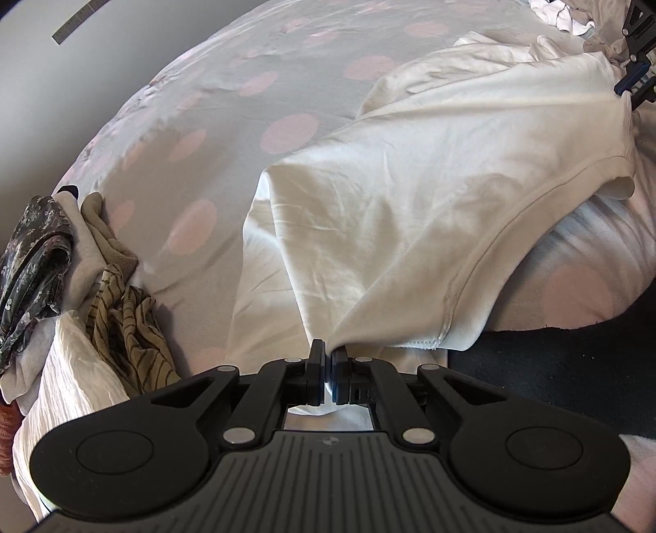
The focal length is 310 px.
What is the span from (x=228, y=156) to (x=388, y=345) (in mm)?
302

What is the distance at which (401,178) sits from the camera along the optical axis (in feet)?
0.681

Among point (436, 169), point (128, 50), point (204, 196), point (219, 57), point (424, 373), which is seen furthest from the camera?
point (128, 50)

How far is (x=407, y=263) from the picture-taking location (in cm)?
14.9

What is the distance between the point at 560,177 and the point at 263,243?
0.220 meters

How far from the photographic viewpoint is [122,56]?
3.404ft

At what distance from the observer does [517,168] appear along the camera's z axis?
6.79 inches

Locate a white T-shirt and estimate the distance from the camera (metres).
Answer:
(410, 197), 0.202 metres

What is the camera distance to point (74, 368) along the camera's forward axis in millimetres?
164

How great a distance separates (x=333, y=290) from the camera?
0.599ft

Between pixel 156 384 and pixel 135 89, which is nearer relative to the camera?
pixel 156 384

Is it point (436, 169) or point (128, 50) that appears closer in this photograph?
point (436, 169)

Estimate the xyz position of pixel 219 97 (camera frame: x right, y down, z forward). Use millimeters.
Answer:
(-188, -306, 438)

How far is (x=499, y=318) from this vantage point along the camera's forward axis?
0.572ft

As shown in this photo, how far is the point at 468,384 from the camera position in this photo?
81 millimetres

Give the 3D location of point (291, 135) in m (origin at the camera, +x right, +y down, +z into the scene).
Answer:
(-0.042, -0.156, 0.314)

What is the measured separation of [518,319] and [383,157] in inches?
5.90

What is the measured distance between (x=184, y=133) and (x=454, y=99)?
41.0 cm
